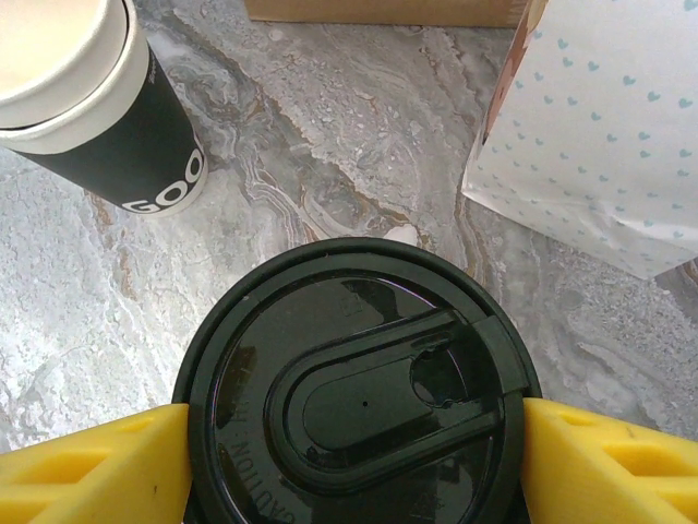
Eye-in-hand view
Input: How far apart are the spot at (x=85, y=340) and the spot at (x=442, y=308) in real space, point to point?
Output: Around 233 millimetres
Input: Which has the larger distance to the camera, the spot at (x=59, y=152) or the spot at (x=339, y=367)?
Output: The spot at (x=59, y=152)
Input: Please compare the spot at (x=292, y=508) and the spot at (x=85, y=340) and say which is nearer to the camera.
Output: The spot at (x=292, y=508)
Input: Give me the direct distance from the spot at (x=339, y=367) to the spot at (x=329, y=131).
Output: Around 211 millimetres
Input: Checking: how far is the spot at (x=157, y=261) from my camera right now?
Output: Around 258 millimetres
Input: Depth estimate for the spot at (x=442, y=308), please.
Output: Around 99 millimetres
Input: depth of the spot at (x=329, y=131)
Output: Around 276 millimetres
